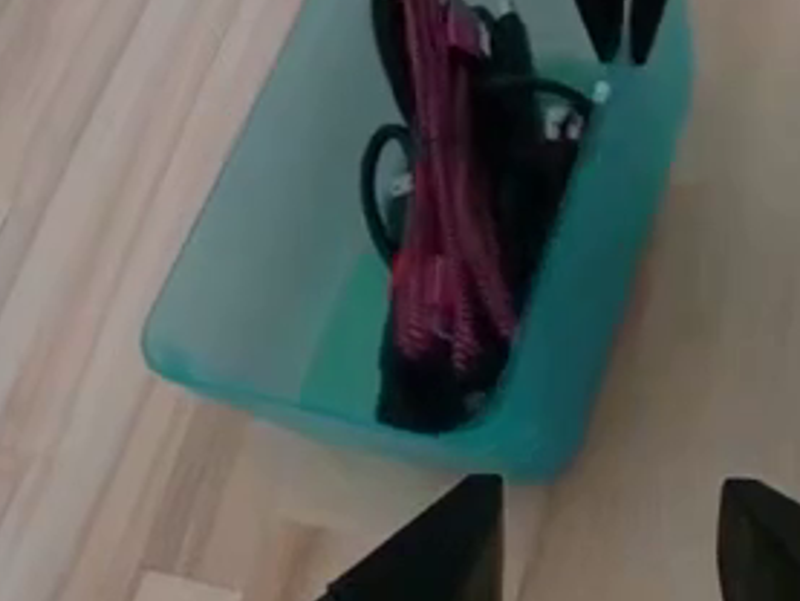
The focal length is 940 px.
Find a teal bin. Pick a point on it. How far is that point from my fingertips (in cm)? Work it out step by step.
Where the fingertips would meet: pixel (624, 532), depth ≈ 11.0 cm
Teal bin: pixel (264, 325), depth ≈ 33.2 cm
Ahead = object depth - fingertip depth = 33.2 - 11.0 = 22.2 cm
Right of the fingertips ≈ -10.7 cm
Down from the fingertips ≈ -3.5 cm
Distance = √(ahead² + right² + down²) = √(22.2² + (-10.7)² + (-3.5)²) = 24.9 cm
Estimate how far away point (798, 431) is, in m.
0.281
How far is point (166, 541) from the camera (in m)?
0.325
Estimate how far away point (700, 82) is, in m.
0.343
